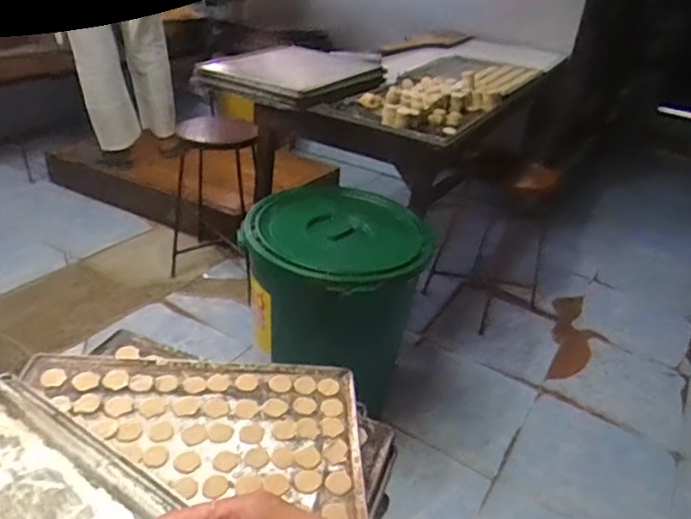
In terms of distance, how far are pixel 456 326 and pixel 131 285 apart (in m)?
1.163

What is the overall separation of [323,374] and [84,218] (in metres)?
1.972

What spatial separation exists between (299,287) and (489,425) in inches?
31.88

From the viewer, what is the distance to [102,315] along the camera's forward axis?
1.894 meters

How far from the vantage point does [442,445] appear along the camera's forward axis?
1559 millimetres

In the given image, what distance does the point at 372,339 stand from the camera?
148.6 centimetres

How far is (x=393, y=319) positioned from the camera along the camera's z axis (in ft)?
4.804

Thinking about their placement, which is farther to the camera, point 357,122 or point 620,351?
point 620,351

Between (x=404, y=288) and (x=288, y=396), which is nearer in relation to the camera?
(x=288, y=396)

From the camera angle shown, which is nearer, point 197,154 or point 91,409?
point 91,409

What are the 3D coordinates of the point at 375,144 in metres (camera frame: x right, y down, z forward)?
(0.077, -0.299, 1.503)

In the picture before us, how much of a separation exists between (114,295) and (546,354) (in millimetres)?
1530

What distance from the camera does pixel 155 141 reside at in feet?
8.507

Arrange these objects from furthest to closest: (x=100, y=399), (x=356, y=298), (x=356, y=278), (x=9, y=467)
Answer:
(x=356, y=298)
(x=356, y=278)
(x=100, y=399)
(x=9, y=467)

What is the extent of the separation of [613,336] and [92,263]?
76.75 inches

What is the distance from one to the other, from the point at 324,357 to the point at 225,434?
71.0 cm

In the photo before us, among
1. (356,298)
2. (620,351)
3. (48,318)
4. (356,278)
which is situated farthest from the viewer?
(620,351)

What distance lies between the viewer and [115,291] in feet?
6.695

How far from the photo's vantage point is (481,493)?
4.778ft

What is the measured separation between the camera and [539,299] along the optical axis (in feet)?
7.263

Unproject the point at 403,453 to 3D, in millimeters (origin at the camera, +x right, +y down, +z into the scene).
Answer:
(157, 526, 1564)

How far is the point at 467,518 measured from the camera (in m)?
1.415

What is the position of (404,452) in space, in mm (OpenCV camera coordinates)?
(160, 524, 1565)
